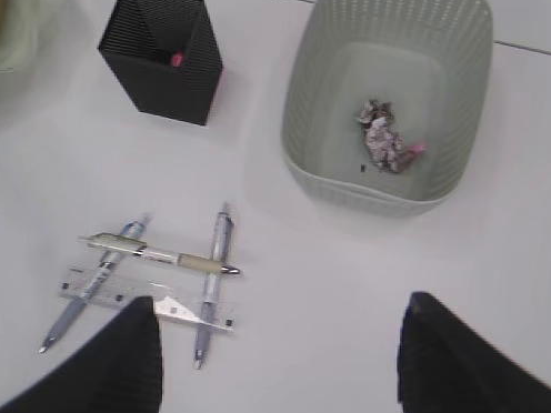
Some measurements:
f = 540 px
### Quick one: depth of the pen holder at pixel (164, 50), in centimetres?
55.0 centimetres

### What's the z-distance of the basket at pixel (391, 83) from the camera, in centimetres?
54.5 centimetres

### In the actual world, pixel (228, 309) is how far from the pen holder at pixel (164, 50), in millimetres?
266 millimetres

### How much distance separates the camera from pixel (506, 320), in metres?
0.471 metres

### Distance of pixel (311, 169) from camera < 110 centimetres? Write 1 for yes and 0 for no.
1

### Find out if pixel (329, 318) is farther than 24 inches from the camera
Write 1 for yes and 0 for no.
0

